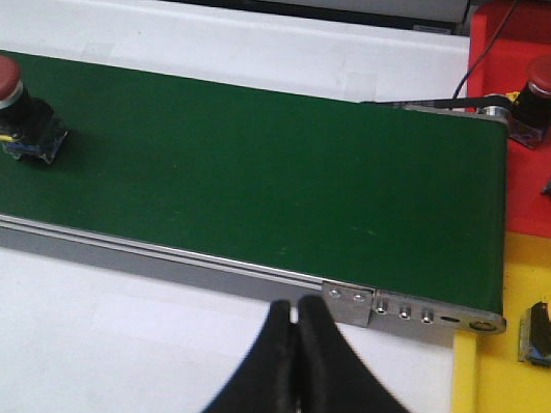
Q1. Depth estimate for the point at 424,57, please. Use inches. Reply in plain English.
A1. Looking through the camera, the point at 424,57 is about 19.9 in away.

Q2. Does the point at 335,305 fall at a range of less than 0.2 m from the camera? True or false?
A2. False

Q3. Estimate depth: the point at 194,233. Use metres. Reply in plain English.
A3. In camera coordinates, the point at 194,233 has a depth of 0.346 m.

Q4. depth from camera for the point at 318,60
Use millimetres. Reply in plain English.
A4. The range from the camera to the point at 318,60 is 514 mm.

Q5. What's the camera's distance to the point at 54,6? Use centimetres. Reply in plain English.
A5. Seen from the camera, the point at 54,6 lies at a depth of 58.3 cm.

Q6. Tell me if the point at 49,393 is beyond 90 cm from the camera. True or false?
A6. False

